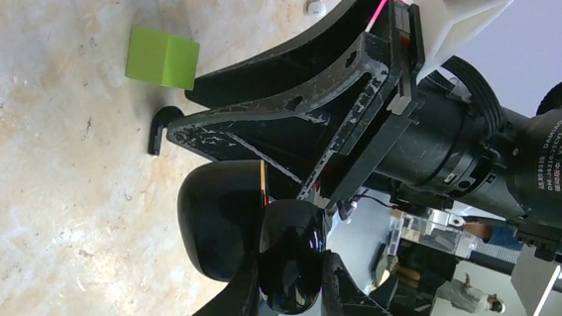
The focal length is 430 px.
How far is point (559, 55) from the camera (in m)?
0.67
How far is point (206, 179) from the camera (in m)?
0.14
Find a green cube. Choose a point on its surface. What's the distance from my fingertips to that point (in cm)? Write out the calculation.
Where the fingertips would meet: pixel (294, 263), depth ≈ 14.9 cm
Green cube: pixel (163, 53), depth ≈ 21.0 cm
Forward = object depth - fingertip depth = 21.0 - 14.9 = 6.1 cm
Right of the fingertips ≈ -6.5 cm
Down from the fingertips ≈ -9.5 cm
Total distance = √(forward² + right² + down²) = √(6.1² + (-6.5)² + (-9.5)²) = 13.0 cm
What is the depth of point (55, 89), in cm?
19.0
